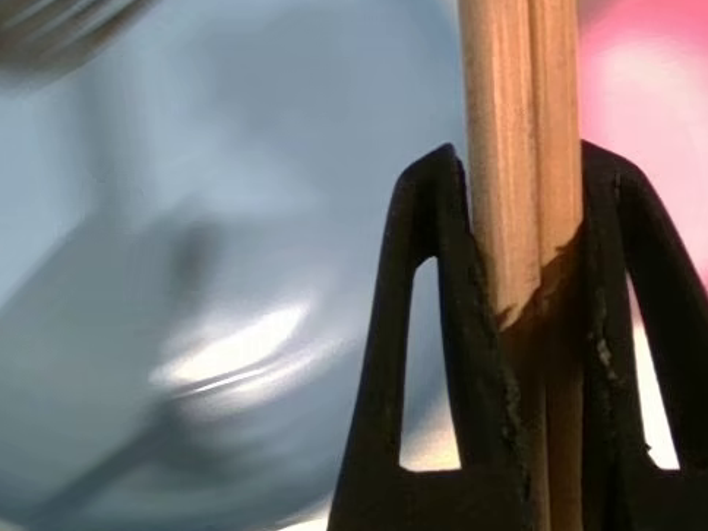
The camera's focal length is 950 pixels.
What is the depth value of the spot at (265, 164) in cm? 28.3 cm
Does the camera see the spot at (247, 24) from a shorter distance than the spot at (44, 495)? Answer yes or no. no
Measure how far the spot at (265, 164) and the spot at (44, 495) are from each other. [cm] 10.7 cm
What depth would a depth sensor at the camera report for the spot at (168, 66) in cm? 28.0 cm
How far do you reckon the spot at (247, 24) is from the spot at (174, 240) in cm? 7.0 cm
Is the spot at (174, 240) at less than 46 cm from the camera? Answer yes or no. yes
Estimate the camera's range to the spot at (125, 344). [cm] 26.2 cm
